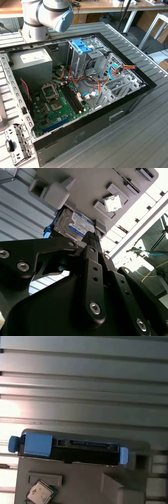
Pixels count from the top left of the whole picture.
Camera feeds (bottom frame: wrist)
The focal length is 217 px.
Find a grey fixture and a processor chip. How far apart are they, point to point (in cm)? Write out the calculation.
Grey fixture: at (78, 484), depth ≈ 36.2 cm
Processor chip: at (41, 493), depth ≈ 34.9 cm
Difference in the image plane ≈ 6.2 cm
Depth difference = 36.2 − 34.9 = 1.3 cm
Total distance = √(difference in the image plane² + depth difference²) = √(6.2² + 1.3²) = 6.3 cm
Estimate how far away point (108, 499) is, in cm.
36.4
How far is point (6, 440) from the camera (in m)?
0.375
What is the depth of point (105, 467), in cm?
36.4
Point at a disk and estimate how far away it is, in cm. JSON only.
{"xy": [78, 452], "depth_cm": 21.6}
